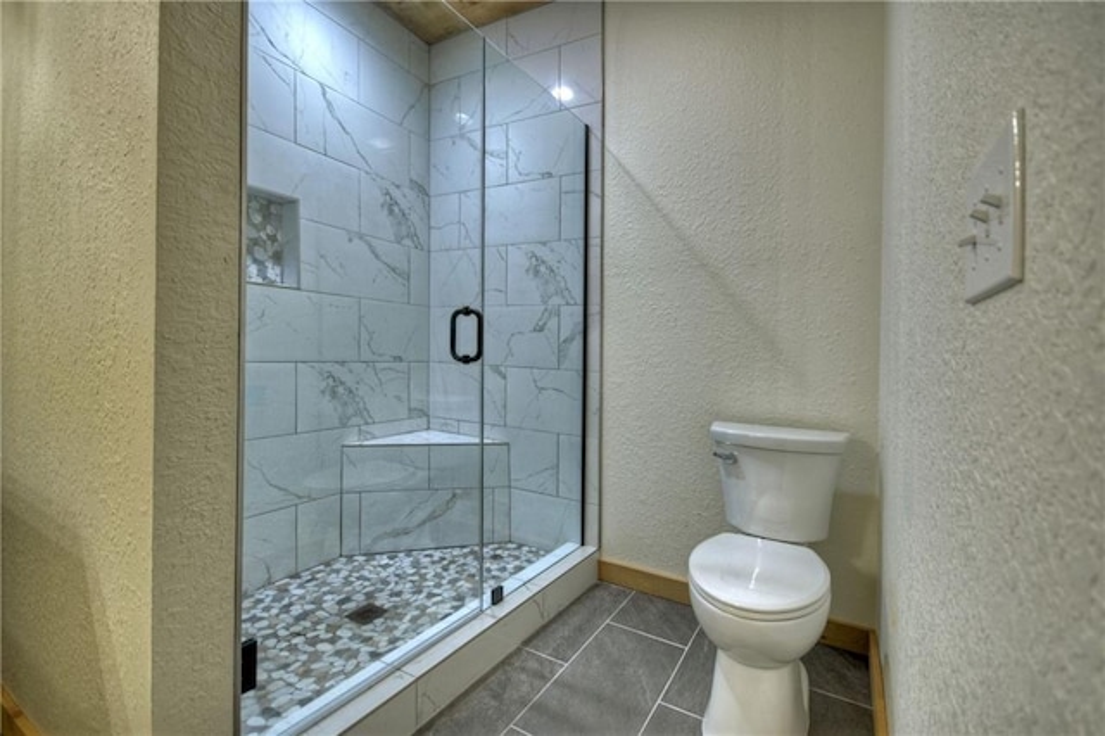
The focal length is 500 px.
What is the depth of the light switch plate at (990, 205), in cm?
45.5
